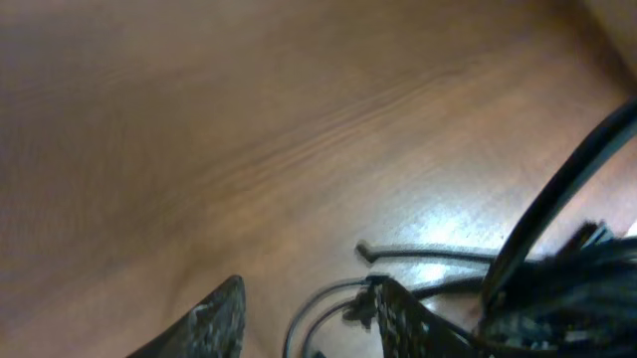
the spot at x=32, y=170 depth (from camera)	30.4 centimeters
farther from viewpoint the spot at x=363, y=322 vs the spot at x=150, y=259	the spot at x=363, y=322
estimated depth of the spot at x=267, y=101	39.6 centimeters
